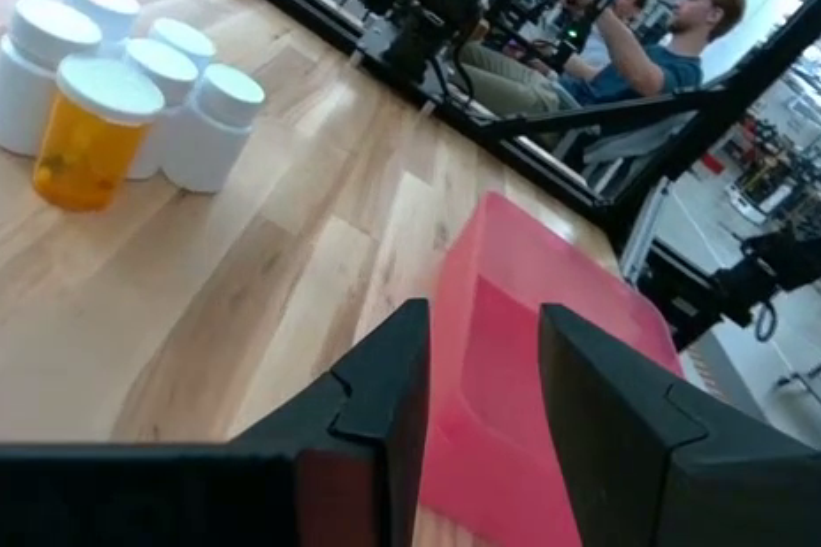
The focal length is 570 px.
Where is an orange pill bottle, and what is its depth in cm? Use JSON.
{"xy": [107, 101], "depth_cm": 25.8}
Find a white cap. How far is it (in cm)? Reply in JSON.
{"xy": [52, 32], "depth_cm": 26.5}
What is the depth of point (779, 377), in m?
3.075
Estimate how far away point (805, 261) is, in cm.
83.2
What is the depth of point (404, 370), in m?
0.076
